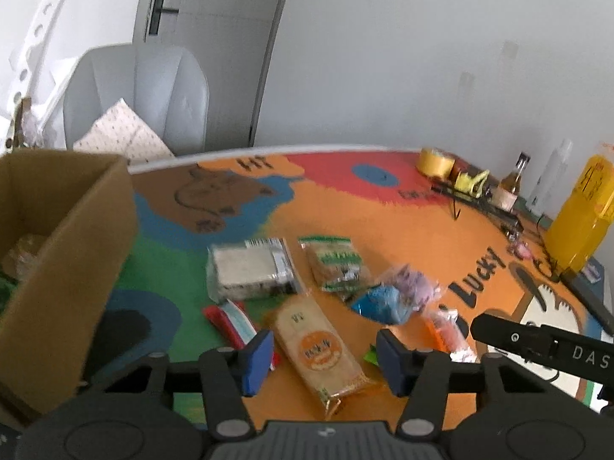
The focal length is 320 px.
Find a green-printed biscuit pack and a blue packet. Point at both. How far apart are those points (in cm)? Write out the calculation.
Green-printed biscuit pack: pixel (334, 261), depth ≈ 29.3 cm
Blue packet: pixel (382, 304), depth ≈ 26.3 cm
Gap across the image ≈ 5.4 cm
Depth gap = 29.3 − 26.3 = 3.0 cm
Distance = √(gap across the image² + depth gap²) = √(5.4² + 3.0²) = 6.2 cm
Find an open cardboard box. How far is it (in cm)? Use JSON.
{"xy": [66, 253], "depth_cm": 13.4}
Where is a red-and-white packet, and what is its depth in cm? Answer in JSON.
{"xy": [231, 322], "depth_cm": 21.9}
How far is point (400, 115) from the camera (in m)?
1.111
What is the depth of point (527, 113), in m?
0.736
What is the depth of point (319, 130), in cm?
148.8
